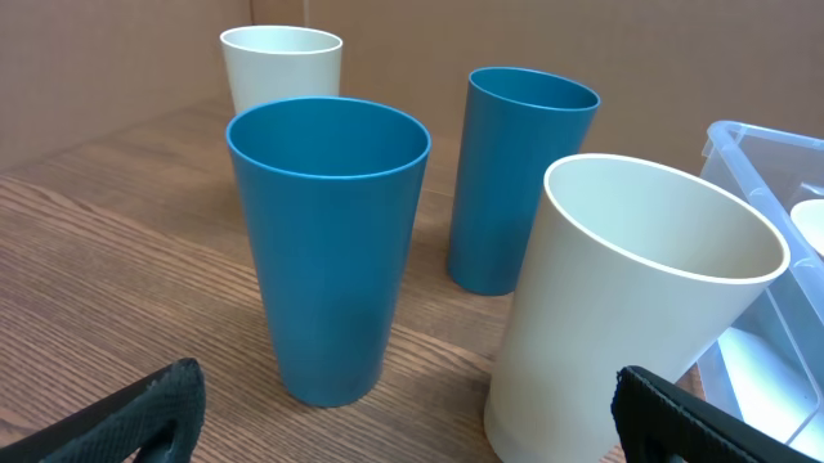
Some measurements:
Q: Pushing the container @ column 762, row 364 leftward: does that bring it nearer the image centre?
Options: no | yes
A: yes
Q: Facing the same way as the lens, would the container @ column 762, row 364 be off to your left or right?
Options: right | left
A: right
